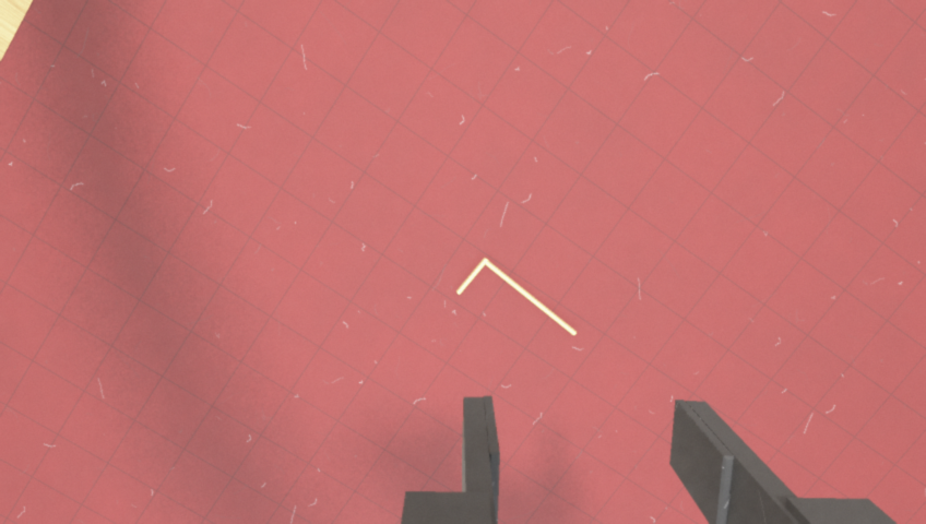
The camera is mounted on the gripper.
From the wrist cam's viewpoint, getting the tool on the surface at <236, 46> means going up.
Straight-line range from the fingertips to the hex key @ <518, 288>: twenty-one centimetres.
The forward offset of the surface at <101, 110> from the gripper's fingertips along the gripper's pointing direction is twenty-one centimetres.
